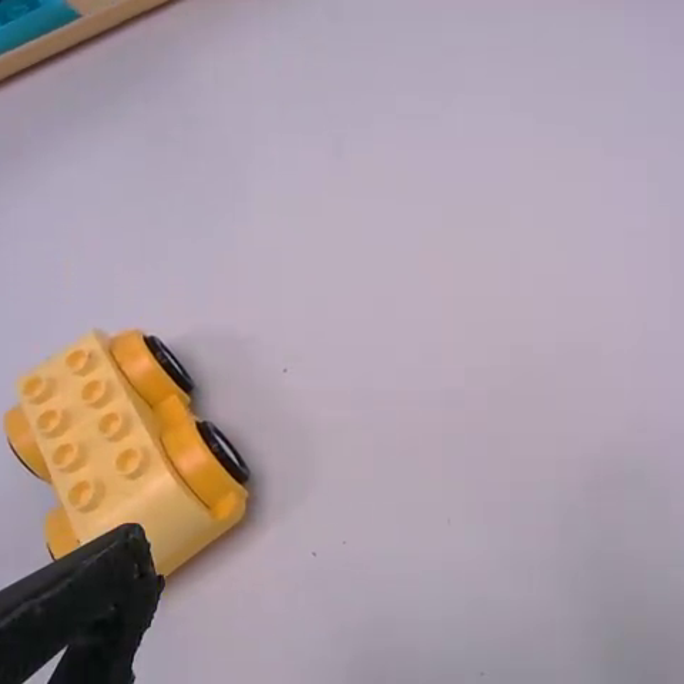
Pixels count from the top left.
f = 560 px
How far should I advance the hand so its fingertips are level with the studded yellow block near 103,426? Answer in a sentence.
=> The gripper's remaining advance to be level with the studded yellow block near 103,426 is 8.0cm.
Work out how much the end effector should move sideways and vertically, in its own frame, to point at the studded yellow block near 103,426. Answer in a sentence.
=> The in-plane displacement from the gripper axis to the studded yellow block near 103,426 amounts to 10.4cm left and 2.8cm down.
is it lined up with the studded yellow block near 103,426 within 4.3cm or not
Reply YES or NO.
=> NO
